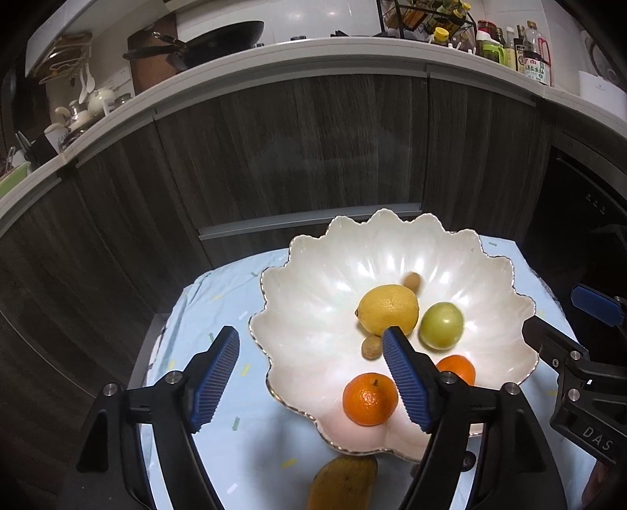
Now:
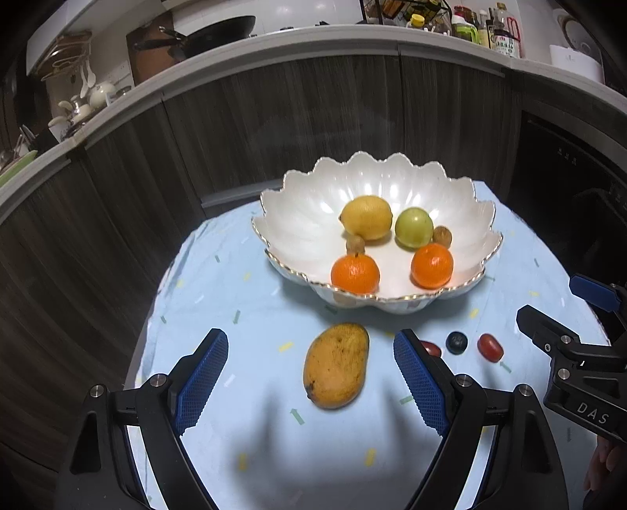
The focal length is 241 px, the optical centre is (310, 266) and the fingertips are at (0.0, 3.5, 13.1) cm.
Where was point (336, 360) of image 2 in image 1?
[342, 501]
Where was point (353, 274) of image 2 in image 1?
[367, 404]
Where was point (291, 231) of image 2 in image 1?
[298, 321]
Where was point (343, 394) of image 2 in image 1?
out of view
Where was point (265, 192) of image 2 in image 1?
[266, 271]
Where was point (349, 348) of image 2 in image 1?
[357, 487]
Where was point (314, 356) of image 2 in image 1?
[320, 493]
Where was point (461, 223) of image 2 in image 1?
[494, 314]
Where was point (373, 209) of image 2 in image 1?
[399, 310]
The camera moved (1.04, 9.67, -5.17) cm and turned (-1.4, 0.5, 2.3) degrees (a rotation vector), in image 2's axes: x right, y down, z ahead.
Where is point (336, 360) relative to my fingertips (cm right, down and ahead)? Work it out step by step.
In image 1: (342, 501)
Lens distortion: too large to triangulate
Depth by eye ≈ 16.7 cm
Right of the camera ≈ 1.9 cm
Down from the camera ≈ 6.9 cm
Offset = (right, down, depth) − fingertips = (1.9, 6.9, 16.7) − (0.0, 3.5, 13.1) = (1.9, 3.4, 3.6) cm
If I closed now, would that point be between the fingertips? no
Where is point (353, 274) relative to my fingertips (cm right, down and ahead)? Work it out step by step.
In image 1: (367, 404)
Lens distortion: too large to triangulate
Depth by eye ≈ 21.4 cm
Right of the camera = (x − centre x) × depth ÷ focal length = (353 − 310) × 21.4 ÷ 241 = 3.8 cm
Down from the camera = (y − centre y) × depth ÷ focal length = (274 − 266) × 21.4 ÷ 241 = 0.7 cm
Offset = (right, down, depth) − fingertips = (3.8, 0.7, 21.4) − (0.0, 3.5, 13.1) = (3.8, -2.8, 8.3) cm
If I closed now, would that point be between the fingertips? no
